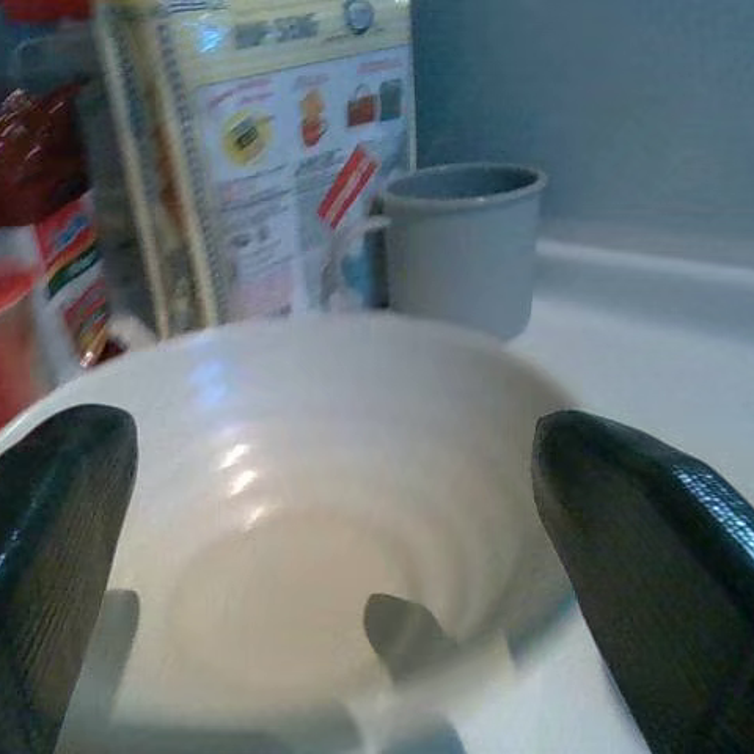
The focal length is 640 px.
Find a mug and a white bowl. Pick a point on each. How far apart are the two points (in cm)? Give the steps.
Mug: at (478, 283), depth ≈ 33.0 cm
White bowl: at (335, 462), depth ≈ 22.5 cm
Offset in the image plane ≈ 11.2 cm
Depth offset = 33.0 - 22.5 = 10.5 cm
Distance = √(offset in the image plane² + depth offset²) = √(11.2² + 10.5²) = 15.4 cm
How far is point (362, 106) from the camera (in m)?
0.333
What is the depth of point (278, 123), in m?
0.308
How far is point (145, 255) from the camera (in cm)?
37.1
